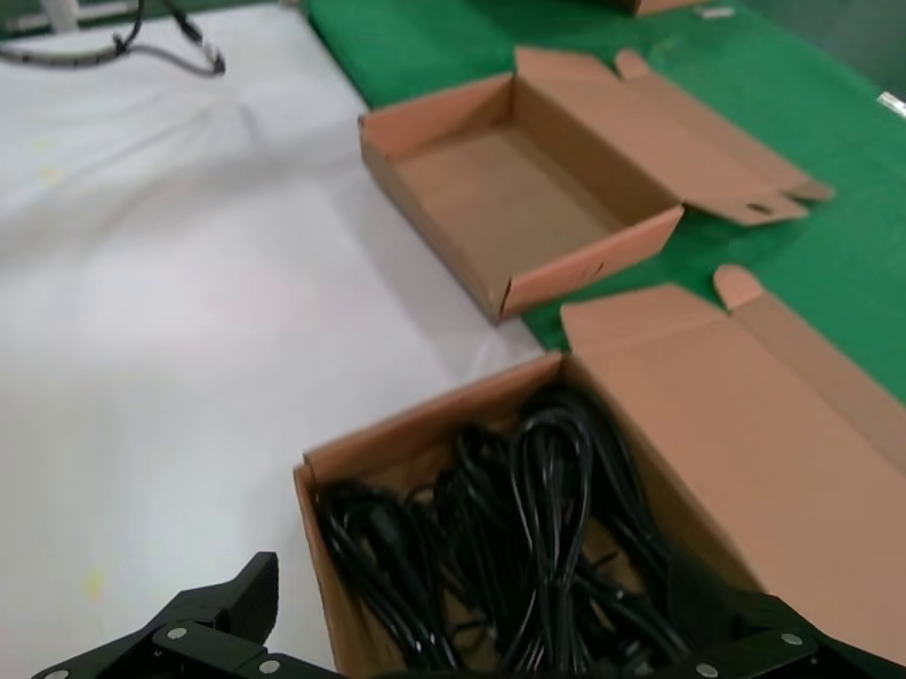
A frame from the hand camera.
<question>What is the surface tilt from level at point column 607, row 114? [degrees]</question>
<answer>18 deg</answer>
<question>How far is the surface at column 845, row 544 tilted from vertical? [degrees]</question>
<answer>68 deg</answer>
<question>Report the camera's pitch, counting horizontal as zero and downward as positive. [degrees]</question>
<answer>52 deg</answer>
